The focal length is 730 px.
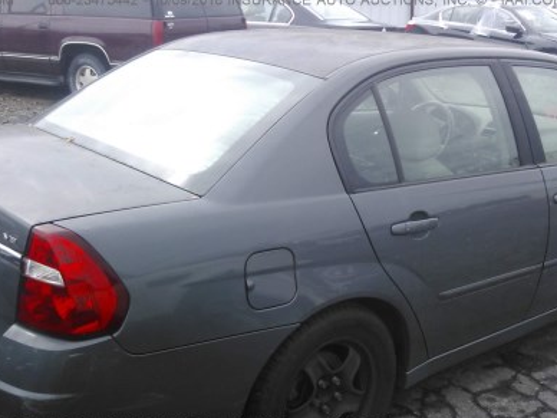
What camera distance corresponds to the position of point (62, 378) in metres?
2.08

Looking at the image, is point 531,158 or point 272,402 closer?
point 272,402

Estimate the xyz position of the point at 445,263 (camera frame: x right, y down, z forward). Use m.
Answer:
(0.65, 0.21, 2.84)

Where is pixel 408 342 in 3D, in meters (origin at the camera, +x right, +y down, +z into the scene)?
(0.51, 0.52, 2.84)

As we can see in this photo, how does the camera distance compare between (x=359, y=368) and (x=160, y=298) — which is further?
(x=359, y=368)

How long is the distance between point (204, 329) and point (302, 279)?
379 mm

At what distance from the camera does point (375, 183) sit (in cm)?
272

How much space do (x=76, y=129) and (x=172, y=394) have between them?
53.7 inches

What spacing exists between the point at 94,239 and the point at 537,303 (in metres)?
2.16

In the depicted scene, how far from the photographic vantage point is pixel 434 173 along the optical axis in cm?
292

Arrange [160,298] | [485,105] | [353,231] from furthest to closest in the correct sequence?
[485,105], [353,231], [160,298]

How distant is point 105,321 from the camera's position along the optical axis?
2.10 meters

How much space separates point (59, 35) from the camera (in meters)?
10.2

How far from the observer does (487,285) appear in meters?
3.04

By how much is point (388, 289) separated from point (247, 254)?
0.63 meters

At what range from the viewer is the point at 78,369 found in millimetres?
2080

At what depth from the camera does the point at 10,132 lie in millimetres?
3230

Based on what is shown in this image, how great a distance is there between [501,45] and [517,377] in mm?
1625

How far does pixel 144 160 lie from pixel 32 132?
0.80 meters

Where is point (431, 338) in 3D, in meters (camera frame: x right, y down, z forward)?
(0.62, 0.52, 2.92)

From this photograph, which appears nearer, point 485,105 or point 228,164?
point 228,164

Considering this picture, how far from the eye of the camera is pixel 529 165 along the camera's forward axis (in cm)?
324

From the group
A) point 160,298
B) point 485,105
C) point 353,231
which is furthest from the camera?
point 485,105
